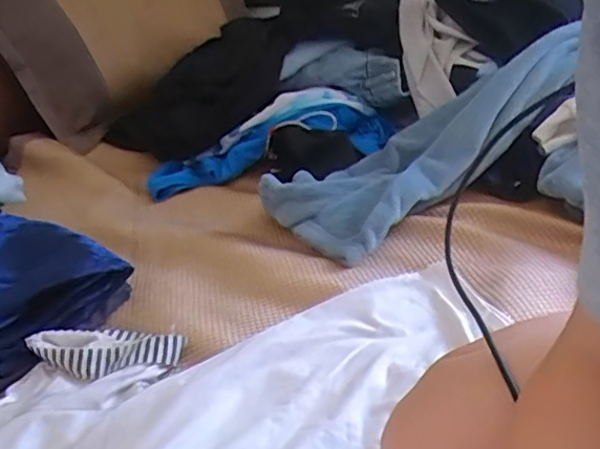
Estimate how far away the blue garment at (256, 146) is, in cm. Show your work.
Endpoints: (147, 180), (394, 127)
Physical size ≈ 40.0 cm
Apparent size = sqrt((394 - 147)^2 + (180 - 127)^2) = 253 px
Focal length ≈ 610 px
Distance from the camera = focal length * physical size / apparent size = 610 * 40.0 / 253 = 96.4 cm
